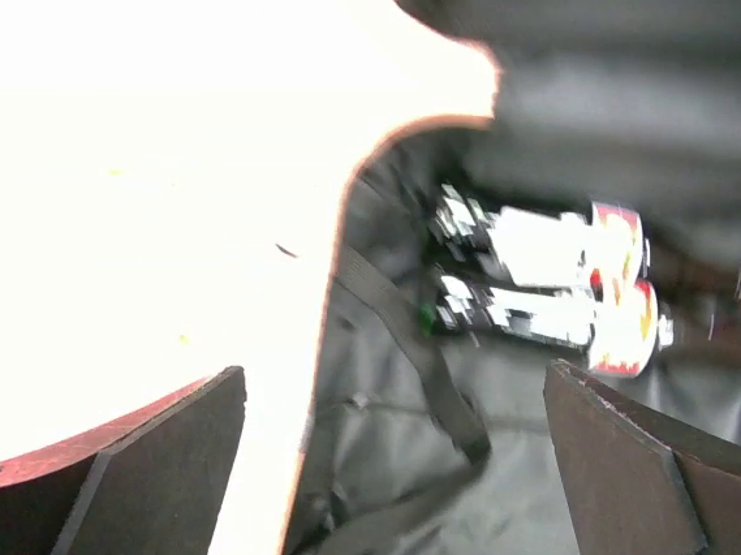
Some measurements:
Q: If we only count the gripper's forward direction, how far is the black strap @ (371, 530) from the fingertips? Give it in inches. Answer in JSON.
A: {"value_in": 1.0}
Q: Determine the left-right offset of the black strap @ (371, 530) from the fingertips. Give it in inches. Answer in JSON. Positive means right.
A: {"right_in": -0.9}
